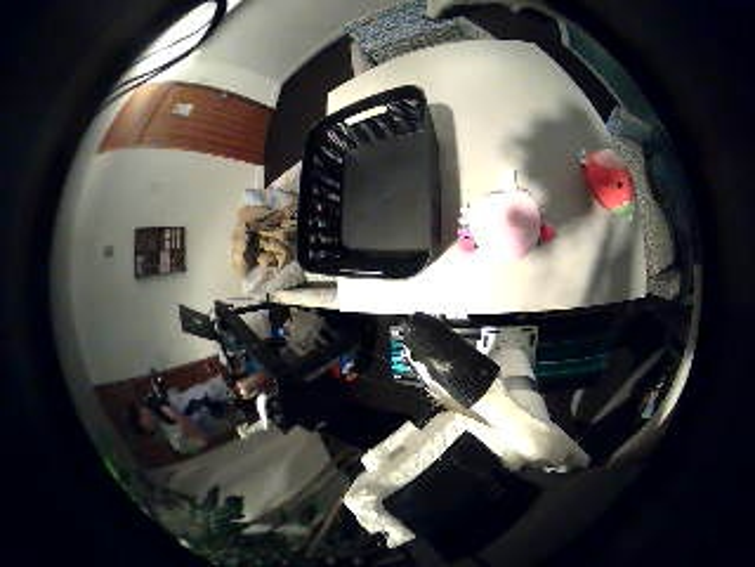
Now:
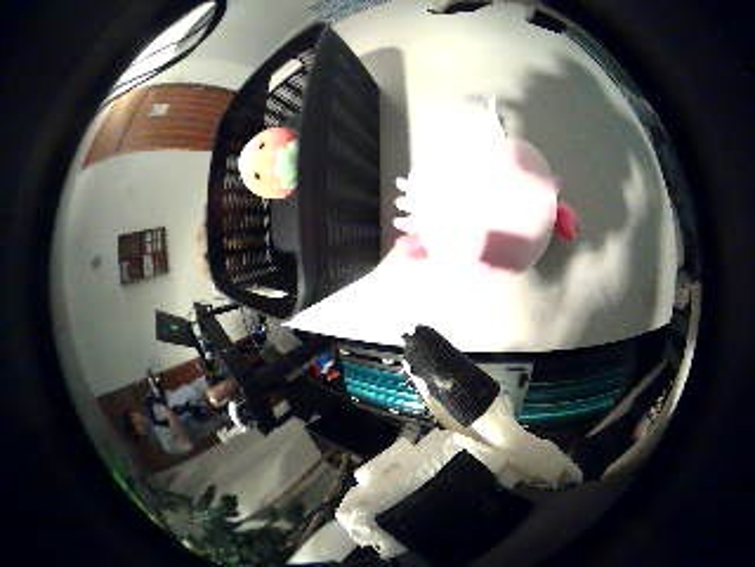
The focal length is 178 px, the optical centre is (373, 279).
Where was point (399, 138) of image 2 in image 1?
[453, 179]
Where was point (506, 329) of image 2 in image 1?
[518, 297]
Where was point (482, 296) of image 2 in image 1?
[503, 277]
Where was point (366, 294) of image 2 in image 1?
[427, 279]
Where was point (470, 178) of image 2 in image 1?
[503, 212]
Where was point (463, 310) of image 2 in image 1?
[493, 286]
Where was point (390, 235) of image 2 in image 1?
[447, 240]
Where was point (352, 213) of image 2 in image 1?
[437, 224]
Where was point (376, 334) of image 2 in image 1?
[432, 308]
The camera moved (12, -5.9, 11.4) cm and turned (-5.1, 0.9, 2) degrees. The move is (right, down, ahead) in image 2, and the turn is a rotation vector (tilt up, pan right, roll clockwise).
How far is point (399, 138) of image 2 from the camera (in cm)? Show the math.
Same point in image 1: (453, 179)
Lens distortion: too large to triangulate
Estimated depth ≈ 19.2 cm
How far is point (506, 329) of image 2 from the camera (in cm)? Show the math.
Same point in image 1: (518, 297)
Lens distortion: too large to triangulate
Estimated depth ≈ 17.5 cm
